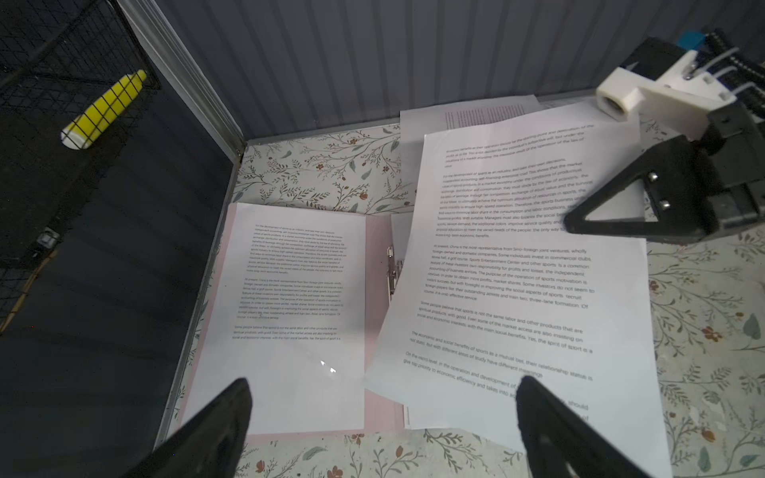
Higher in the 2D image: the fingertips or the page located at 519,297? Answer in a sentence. The page located at 519,297 is higher in the 2D image.
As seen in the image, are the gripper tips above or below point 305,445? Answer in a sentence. In the image, the gripper tips are above point 305,445.
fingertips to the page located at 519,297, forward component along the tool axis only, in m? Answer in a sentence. Along where the gripper points, the separation between its tips and the page located at 519,297 is 0.133 meters.
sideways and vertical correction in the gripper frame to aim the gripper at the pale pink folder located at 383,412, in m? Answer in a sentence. The alignment correction needed for the pale pink folder located at 383,412 in the end effector's frame is 0.004 meters to the right and 0.257 meters down.
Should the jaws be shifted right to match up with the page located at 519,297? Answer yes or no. yes
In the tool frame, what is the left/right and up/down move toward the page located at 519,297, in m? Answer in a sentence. The sideways and vertical offset from the gripper's axis to the page located at 519,297 is 0.126 meters to the right and 0.066 meters down.
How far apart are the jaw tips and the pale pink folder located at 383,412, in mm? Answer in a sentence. The pale pink folder located at 383,412 is located 301 millimeters from the end effector's fingertips.
